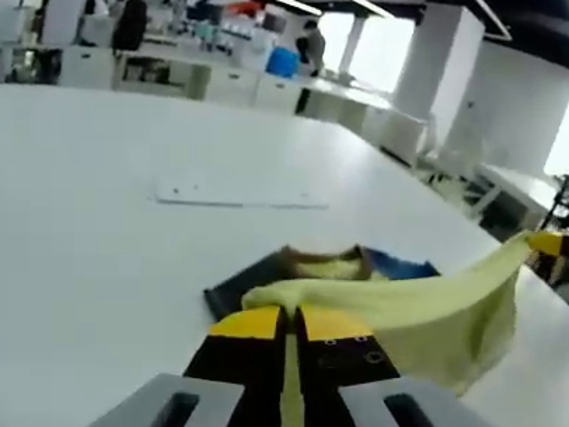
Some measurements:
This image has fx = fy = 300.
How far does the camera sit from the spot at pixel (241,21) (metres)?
5.13 metres

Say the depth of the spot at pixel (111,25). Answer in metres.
1.52 metres

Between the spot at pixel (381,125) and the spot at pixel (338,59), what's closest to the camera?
The spot at pixel (381,125)

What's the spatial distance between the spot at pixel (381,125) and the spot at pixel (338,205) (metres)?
2.86 metres

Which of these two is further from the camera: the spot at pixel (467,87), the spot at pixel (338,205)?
The spot at pixel (467,87)

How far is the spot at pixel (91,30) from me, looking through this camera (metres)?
1.48 metres

